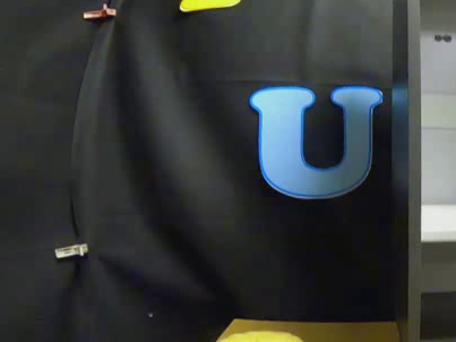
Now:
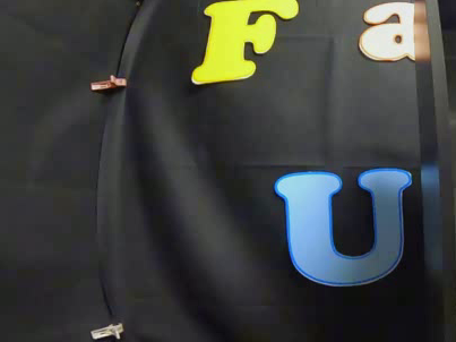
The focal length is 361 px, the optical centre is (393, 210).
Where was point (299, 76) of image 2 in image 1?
[282, 5]
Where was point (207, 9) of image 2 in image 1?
out of view
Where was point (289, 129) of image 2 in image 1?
[267, 49]
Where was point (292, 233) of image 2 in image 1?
[264, 145]
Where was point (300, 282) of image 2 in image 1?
[268, 193]
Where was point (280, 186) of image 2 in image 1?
[255, 99]
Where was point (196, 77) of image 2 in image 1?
[184, 5]
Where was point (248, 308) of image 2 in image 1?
[215, 223]
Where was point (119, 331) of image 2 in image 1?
[83, 250]
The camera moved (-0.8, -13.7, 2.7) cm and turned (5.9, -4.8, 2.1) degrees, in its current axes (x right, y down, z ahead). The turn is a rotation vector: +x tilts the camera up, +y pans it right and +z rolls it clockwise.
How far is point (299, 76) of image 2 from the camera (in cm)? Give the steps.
Match in image 1: (282, 5)
Lens distortion: too large to triangulate
Estimated depth ~ 81.7 cm
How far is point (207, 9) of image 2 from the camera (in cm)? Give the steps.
Match in image 1: out of view, so can't triangulate
Estimated depth ~ 77.3 cm
